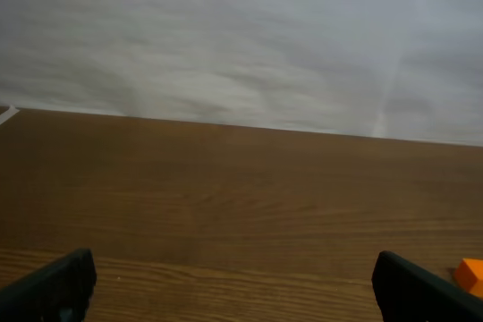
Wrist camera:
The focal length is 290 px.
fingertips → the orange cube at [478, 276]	318 mm
